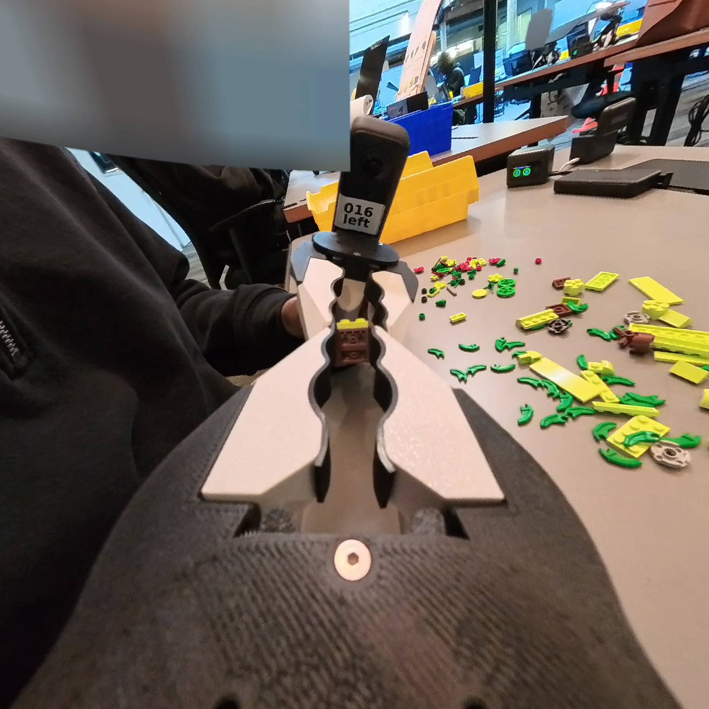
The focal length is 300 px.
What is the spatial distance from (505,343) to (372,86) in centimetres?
254.7

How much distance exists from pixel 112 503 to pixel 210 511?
0.454 ft

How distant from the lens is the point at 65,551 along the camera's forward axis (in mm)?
129

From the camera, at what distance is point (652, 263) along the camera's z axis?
0.311 meters

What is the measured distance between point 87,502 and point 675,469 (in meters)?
0.309

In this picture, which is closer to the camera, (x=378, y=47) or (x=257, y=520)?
(x=257, y=520)

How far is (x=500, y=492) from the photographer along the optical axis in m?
0.064

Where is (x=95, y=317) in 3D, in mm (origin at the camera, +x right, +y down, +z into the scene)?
(-180, -25, 206)

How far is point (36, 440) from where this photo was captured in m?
0.143

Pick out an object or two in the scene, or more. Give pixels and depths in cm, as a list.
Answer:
- yellow bin [429, 199]: 51.7 cm
- grey table [628, 539]: 15.0 cm

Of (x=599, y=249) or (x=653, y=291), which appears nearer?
(x=653, y=291)

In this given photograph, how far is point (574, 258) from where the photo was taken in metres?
0.358

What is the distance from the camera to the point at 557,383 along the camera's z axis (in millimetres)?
226

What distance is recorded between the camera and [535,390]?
0.231 m

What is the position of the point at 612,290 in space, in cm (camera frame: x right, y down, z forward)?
(25.7, -6.4, 29.6)

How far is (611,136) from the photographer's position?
0.584 meters

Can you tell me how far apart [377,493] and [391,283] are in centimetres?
16.1

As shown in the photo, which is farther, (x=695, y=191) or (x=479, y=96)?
(x=479, y=96)
